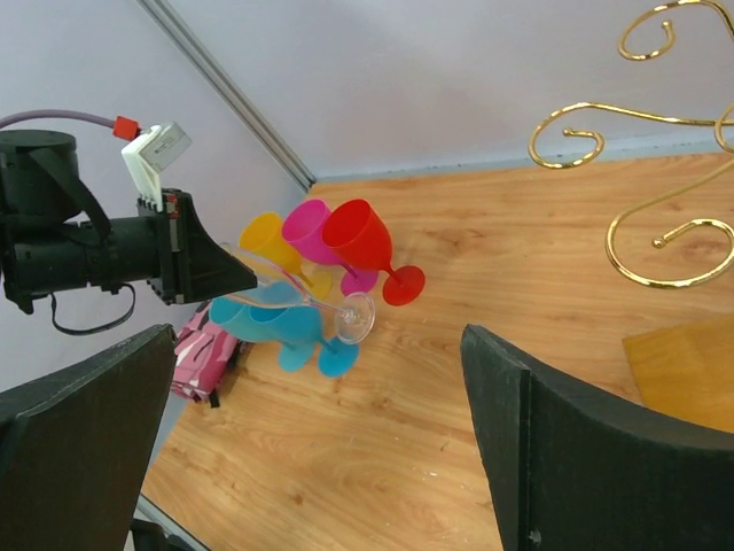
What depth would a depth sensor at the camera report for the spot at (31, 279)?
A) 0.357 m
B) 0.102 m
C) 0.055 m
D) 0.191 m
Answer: A
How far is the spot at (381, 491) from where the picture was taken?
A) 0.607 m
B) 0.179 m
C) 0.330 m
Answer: A
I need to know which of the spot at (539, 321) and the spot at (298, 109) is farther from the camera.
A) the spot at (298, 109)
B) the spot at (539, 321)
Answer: A
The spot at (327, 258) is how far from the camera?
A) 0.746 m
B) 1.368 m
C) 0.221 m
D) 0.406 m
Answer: A
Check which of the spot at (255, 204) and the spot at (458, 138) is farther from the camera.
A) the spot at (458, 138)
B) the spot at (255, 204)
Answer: B
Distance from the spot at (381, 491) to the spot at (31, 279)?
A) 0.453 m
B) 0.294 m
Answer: A
